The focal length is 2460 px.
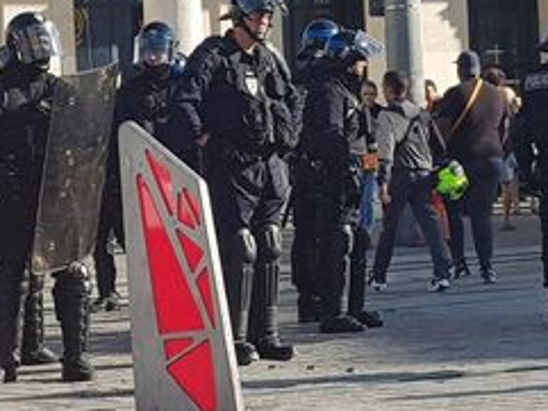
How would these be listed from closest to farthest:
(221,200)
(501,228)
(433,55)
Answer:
(221,200) → (501,228) → (433,55)

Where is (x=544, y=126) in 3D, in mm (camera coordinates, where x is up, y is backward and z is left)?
(459, -14224, -1557)

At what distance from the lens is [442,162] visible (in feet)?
60.2

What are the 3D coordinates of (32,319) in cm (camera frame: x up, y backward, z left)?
(-60, -1293, 127)

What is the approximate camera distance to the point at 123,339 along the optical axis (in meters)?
14.3

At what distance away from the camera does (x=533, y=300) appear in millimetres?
16115

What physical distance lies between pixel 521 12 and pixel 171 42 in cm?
2209

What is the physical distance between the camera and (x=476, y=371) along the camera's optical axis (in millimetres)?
11891

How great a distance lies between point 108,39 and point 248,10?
18504mm

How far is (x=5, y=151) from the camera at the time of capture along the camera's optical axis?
1213cm

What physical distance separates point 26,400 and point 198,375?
2513 millimetres

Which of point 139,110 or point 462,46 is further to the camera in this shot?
point 462,46

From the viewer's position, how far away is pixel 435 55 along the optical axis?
111 feet

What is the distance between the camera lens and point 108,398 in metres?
11.3

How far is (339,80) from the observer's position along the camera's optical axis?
13855 mm

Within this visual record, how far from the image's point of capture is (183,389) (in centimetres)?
915

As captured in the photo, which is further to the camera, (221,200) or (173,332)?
(221,200)

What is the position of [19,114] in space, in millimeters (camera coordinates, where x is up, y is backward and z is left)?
(450, -12108, 1260)

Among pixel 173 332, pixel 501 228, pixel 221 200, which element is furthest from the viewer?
pixel 501 228

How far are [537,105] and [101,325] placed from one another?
3121 mm

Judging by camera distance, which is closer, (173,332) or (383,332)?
(173,332)

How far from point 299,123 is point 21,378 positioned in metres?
1.93

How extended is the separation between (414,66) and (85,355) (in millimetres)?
8425
